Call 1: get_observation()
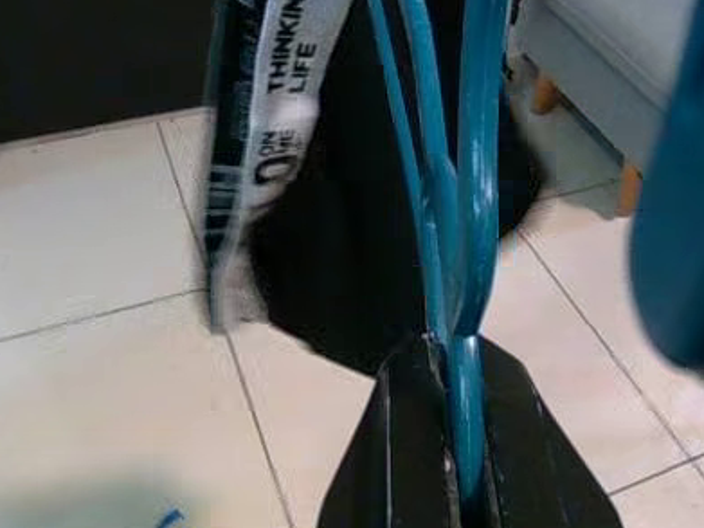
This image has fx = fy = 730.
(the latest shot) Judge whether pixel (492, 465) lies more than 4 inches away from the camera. nope
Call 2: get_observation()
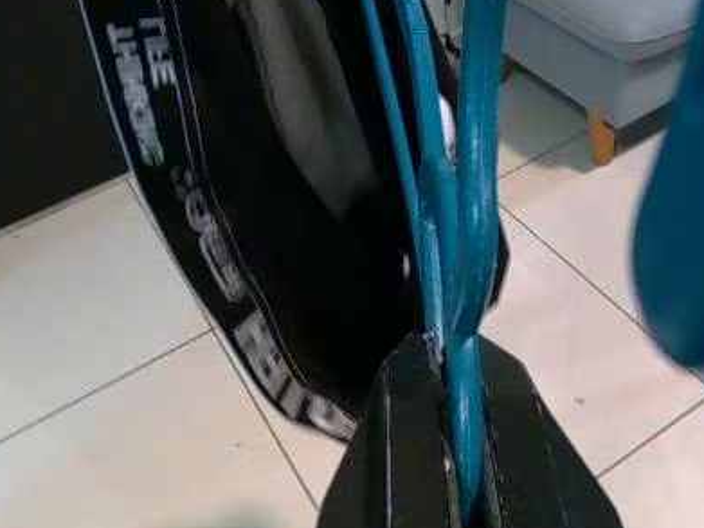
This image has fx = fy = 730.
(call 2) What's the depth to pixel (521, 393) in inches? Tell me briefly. Roughly 3.3 inches from the viewpoint.
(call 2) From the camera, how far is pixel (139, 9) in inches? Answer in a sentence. That's 6.2 inches.
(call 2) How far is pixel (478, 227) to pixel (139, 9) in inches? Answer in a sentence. That's roughly 4.3 inches.
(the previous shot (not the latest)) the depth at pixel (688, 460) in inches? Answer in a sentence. The depth is 36.4 inches.
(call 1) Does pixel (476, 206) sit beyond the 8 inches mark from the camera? nope
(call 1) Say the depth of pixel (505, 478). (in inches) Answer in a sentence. It's roughly 2.8 inches from the lens.
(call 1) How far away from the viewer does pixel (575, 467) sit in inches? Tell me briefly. 3.0 inches or so.
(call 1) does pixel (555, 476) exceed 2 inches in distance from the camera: yep
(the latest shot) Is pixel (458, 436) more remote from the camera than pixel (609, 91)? nope
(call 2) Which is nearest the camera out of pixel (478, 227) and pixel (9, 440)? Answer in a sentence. It's pixel (478, 227).
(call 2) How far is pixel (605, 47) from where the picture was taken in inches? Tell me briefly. Looks like 39.9 inches.
